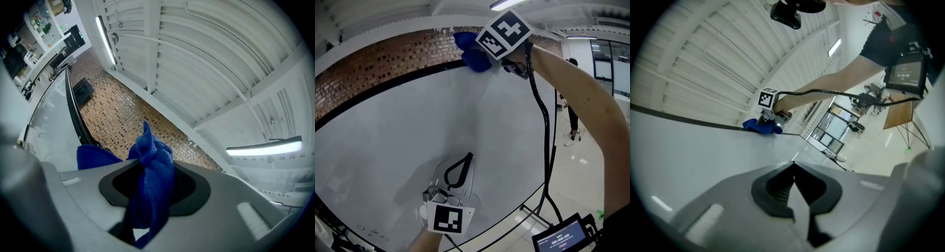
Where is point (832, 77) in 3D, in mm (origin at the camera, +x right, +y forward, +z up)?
(153, 220, 181)

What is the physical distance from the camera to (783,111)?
0.305 meters

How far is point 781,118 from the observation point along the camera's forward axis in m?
0.306

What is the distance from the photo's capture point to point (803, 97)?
0.855 ft

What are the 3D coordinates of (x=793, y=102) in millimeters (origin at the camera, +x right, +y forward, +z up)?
(13, 277, 91)

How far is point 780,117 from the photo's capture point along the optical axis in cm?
30.5

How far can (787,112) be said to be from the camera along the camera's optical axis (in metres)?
0.307

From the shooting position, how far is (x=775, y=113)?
0.299m

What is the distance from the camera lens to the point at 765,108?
0.887 feet

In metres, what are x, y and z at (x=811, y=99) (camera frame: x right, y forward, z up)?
(0.078, 0.259, 0.102)

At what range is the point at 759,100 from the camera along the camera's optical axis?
26.4 centimetres

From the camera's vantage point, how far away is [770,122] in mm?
324
